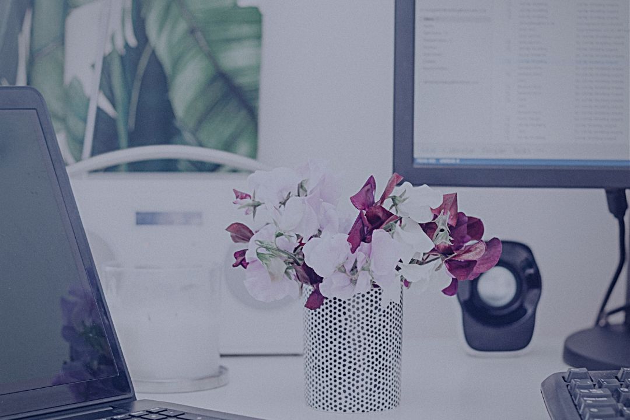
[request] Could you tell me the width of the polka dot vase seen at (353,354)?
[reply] Around 7.6 centimeters across.
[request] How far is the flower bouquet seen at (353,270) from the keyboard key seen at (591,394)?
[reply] It's about 19.4 centimeters.
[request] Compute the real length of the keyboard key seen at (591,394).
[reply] It's about 2.7 centimeters long.
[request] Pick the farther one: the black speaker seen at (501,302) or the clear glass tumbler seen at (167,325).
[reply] The black speaker, I'd say.
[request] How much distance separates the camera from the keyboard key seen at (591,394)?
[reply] About 75.6 centimeters.
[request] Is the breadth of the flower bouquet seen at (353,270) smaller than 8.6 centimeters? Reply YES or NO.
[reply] NO
